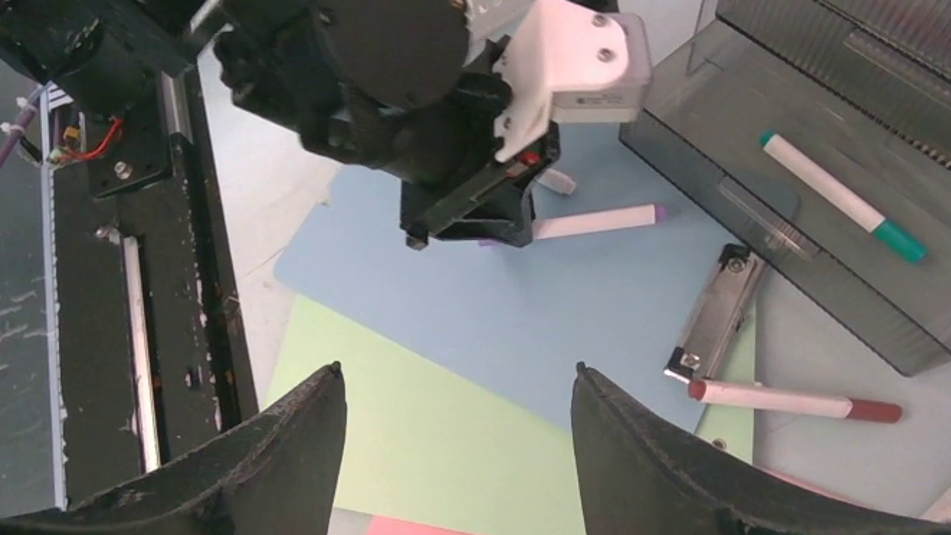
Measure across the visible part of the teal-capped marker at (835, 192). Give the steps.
True size: about 12.3 cm
Edges: (761, 136), (921, 258)
Size in pixels = sqrt((921 - 761)^2 + (258 - 136)^2) = 201 px
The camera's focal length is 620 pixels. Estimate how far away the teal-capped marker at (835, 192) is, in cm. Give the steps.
Distance from the camera = focal length * true size / size in pixels = 620 * 12.3 / 201 = 37.9 cm
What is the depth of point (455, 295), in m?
0.426
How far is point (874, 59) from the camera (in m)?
0.330
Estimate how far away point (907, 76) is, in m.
0.322
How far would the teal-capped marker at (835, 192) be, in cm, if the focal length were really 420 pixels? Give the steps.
Distance from the camera = focal length * true size / size in pixels = 420 * 12.3 / 201 = 25.7 cm
